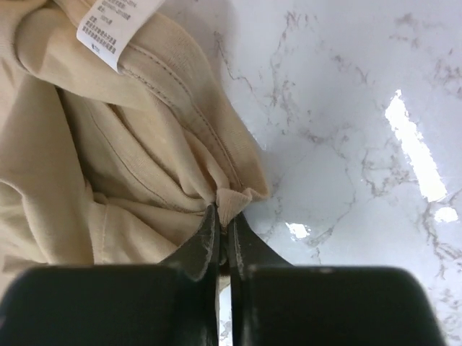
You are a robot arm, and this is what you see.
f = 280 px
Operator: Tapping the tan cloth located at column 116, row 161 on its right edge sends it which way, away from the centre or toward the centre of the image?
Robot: away from the centre
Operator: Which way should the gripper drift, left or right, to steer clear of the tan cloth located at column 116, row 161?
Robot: right
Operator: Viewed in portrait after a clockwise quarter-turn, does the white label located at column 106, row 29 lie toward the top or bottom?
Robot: top
